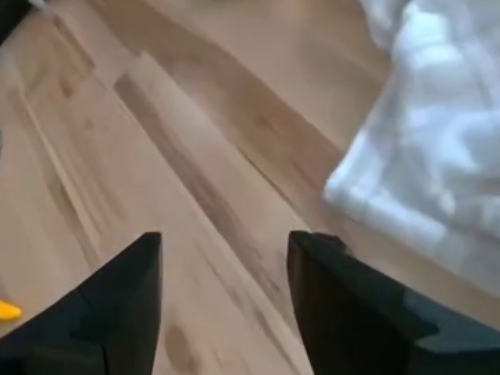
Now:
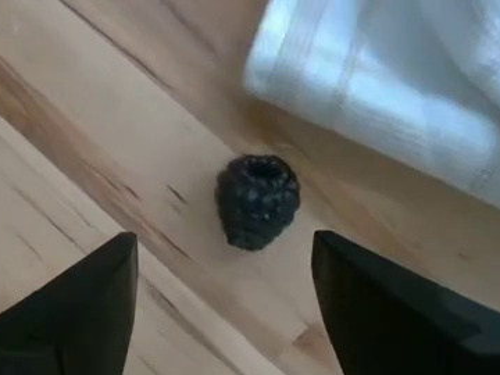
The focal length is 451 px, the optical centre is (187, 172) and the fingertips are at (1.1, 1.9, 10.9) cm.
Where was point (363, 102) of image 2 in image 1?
[378, 208]
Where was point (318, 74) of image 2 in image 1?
[357, 193]
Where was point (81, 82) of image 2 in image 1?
[244, 194]
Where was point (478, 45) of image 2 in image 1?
[430, 185]
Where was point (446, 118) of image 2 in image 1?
[419, 220]
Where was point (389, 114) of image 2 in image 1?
[390, 216]
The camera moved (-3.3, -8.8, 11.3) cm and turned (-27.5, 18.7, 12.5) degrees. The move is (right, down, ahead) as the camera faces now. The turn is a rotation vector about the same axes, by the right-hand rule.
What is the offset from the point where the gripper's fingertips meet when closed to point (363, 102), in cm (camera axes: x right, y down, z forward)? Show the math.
In image 1: (378, 208)
Lens distortion: small
With the camera's turn undone = (378, 208) rotated by (27.5, -18.7, -12.5) degrees = (208, -41)
Disparity in x = 208 - 363 = -155 px
Pixels from centre = 208 - 187 = 21 px
Depth = (focal length * move right - pixels from centre * move ahead) / disparity = (451 * (-3.3) - 21 * 11.3) / (-155) = (-1488.3 - 237.3) / (-155) = -1725.6 / (-155) = 11.1 cm
Right of the camera = (x - centre x) * depth / focal length = (363 - 187) * 11.1 / 451 = 4.3 cm
Down from the camera = (y - centre y) * depth / focal length = (102 - 172) * 11.1 / 451 = -1.7 cm
Offset = (right, down, depth) - fingertips = (4.3, -1.7, 11.1) - (1.1, 1.9, 10.9) = (3.2, -3.6, 0.2) cm
Between the fingers? no
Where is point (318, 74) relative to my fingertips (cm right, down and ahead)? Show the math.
In image 1: (357, 193)
Lens distortion: small
With the camera's turn undone = (357, 193) rotated by (27.5, -18.7, -12.5) degrees = (186, -55)
Disparity in x = 186 - 318 = -132 px
Pixels from centre = 186 - 187 = -1 px
Depth = (focal length * move right - pixels from centre * move ahead) / disparity = (451 * (-3.3) - (-1) * 11.3) / (-132) = (-1488.3 - (-11.3)) / (-132) = -1477 / (-132) = 11.2 cm
Right of the camera = (x - centre x) * depth / focal length = (318 - 187) * 11.2 / 451 = 3.3 cm
Down from the camera = (y - centre y) * depth / focal length = (74 - 172) * 11.2 / 451 = -2.4 cm
Offset = (right, down, depth) - fingertips = (3.3, -2.4, 11.2) - (1.1, 1.9, 10.9) = (2.2, -4.3, 0.3) cm
Between the fingers? no
